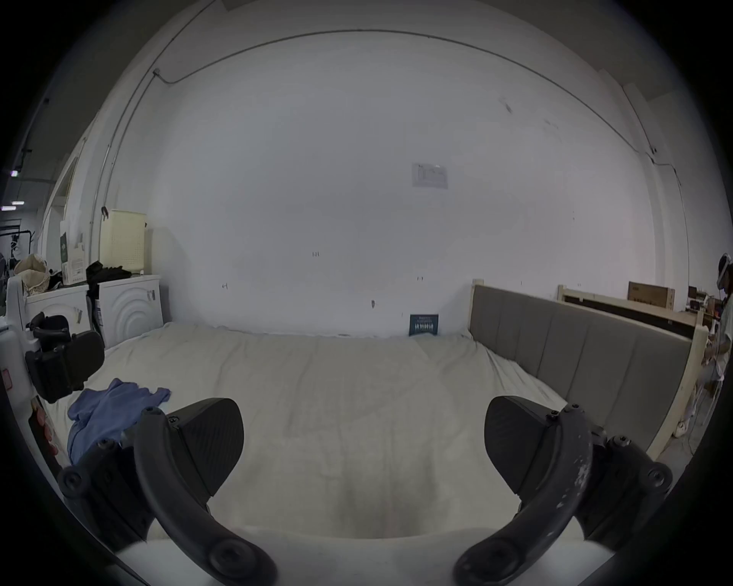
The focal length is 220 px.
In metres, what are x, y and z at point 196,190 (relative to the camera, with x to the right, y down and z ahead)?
(-1.236, -0.750, 1.141)

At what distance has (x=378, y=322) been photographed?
1257 mm

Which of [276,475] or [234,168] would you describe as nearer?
[276,475]

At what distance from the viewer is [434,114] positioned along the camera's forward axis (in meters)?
1.088

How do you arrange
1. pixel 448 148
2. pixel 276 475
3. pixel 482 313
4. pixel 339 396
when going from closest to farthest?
pixel 276 475
pixel 339 396
pixel 482 313
pixel 448 148

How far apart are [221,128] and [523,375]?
227.1cm

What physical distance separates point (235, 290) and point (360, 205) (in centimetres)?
93.9

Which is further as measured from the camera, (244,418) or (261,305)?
(261,305)

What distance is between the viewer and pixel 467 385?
0.615 m

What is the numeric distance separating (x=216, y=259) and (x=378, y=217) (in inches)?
42.76

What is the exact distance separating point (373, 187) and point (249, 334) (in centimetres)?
110.0

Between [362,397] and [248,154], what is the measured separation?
1.549 metres

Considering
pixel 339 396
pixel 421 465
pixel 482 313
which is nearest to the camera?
pixel 421 465

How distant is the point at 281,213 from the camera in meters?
1.175

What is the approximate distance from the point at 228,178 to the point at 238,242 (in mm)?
471

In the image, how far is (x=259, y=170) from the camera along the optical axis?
44.61 inches

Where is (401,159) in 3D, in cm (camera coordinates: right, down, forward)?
(21.0, -80.8, 113.9)

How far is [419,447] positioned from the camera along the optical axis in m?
0.392

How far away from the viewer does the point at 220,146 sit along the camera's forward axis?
109.2cm

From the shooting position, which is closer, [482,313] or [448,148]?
[482,313]

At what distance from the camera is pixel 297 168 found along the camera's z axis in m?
1.138

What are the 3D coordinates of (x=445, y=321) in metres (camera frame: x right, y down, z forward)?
(0.481, 0.167, 1.255)

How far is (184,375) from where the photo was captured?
55.4cm
